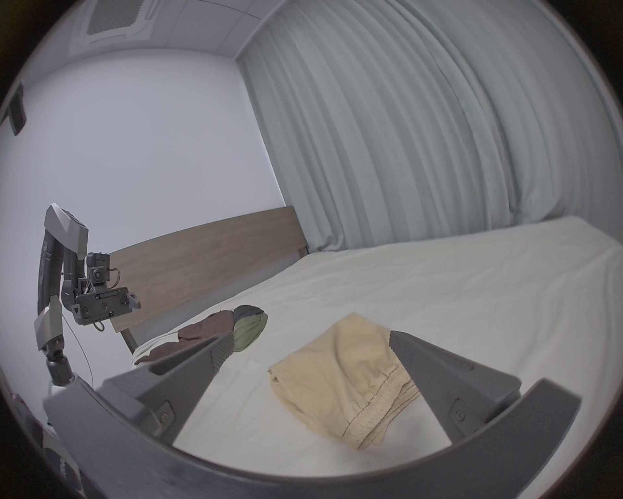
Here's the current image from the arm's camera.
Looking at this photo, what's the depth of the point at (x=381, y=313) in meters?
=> 0.425 metres.
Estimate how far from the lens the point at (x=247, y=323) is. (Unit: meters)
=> 0.524 metres.
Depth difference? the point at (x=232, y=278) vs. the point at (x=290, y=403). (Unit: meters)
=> 0.805 metres.
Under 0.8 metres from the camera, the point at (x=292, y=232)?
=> No.
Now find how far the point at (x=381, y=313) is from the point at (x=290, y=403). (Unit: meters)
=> 0.316 metres.
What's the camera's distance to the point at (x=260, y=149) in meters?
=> 1.409 metres.
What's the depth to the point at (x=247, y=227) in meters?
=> 1.161 metres.
